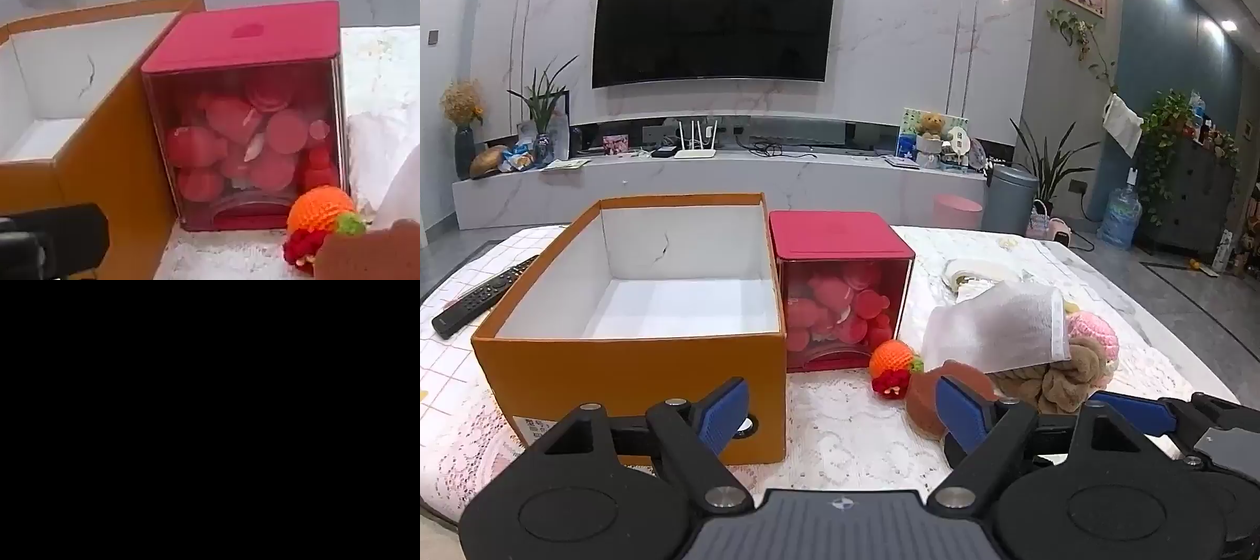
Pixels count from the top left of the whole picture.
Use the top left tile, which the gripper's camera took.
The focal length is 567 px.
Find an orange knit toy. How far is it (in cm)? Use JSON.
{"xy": [322, 209], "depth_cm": 31.4}
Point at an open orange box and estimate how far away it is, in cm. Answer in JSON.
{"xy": [96, 186], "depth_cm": 26.6}
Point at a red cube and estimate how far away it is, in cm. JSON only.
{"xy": [254, 126], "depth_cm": 33.3}
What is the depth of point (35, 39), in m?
0.502
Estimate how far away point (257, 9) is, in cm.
39.6
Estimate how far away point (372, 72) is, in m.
0.567
